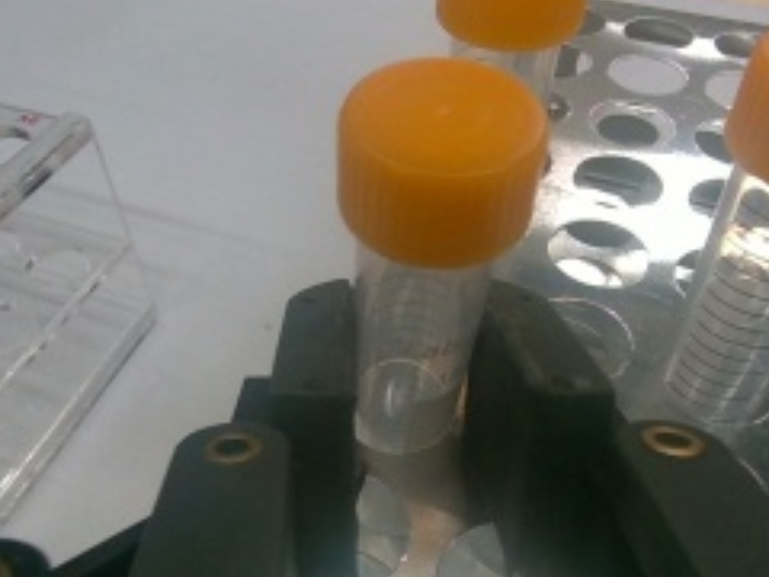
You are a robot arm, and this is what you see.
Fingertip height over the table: 7.6 centimetres
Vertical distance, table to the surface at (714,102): 7.4 centimetres
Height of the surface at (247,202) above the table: 0.0 centimetres
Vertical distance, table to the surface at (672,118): 7.4 centimetres
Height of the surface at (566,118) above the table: 7.4 centimetres
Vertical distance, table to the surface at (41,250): 3.1 centimetres
